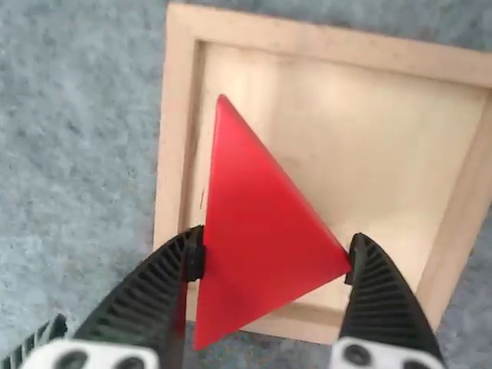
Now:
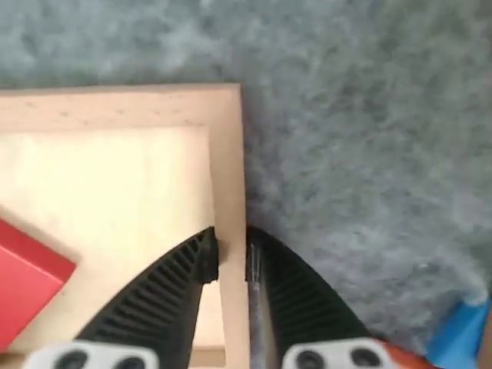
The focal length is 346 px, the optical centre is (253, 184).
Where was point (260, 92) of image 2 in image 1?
out of view
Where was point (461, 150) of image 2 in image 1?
out of view
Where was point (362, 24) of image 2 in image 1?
out of view
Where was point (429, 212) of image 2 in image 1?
out of view
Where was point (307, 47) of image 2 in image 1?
out of view
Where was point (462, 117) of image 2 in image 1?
out of view
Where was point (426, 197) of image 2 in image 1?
out of view
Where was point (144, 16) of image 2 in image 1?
out of view
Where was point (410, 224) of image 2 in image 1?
out of view
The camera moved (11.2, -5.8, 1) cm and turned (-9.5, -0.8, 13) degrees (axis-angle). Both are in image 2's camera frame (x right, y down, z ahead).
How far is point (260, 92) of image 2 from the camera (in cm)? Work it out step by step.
Match in image 1: out of view, so can't triangulate
Depth ~ 10.2 cm
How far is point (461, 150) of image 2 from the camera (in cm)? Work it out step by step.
Match in image 1: out of view, so can't triangulate
Depth ~ 11.0 cm
